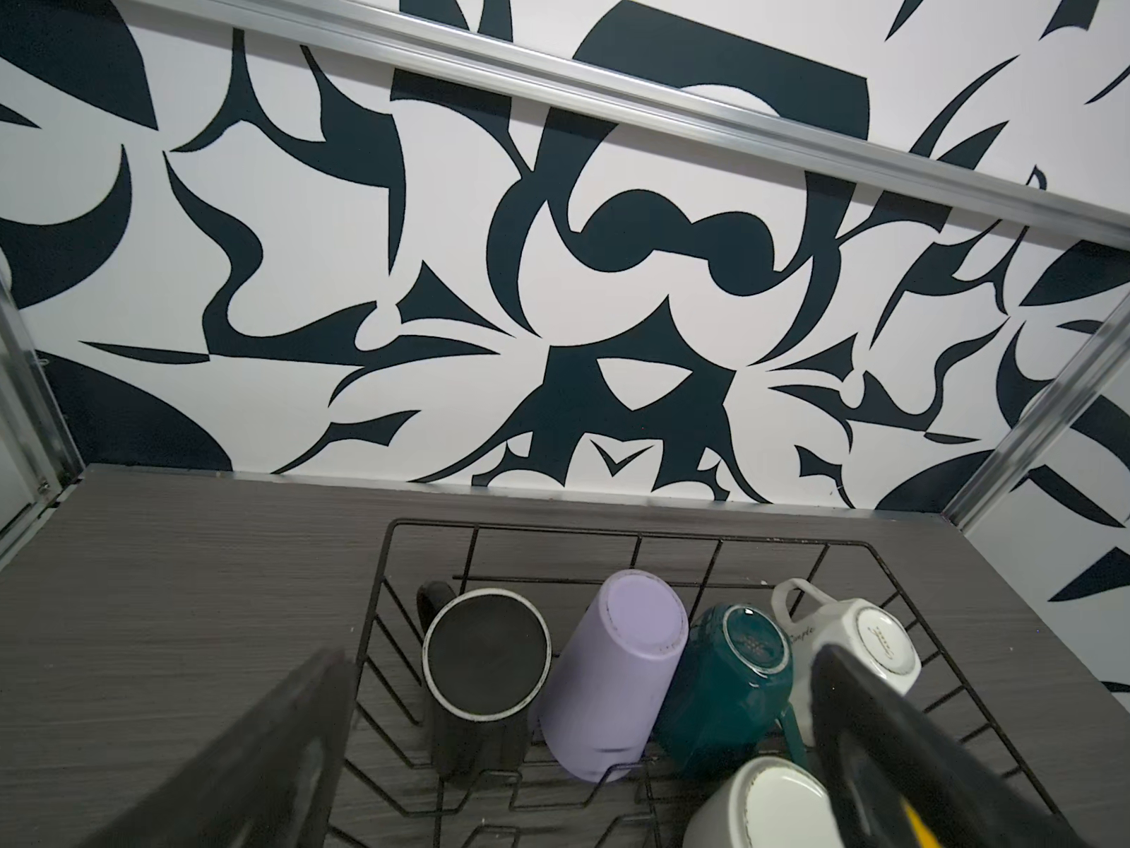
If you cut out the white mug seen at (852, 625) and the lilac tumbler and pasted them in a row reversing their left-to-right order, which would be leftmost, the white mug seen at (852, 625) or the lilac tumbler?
The white mug
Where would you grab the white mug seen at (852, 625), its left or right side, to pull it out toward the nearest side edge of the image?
Right
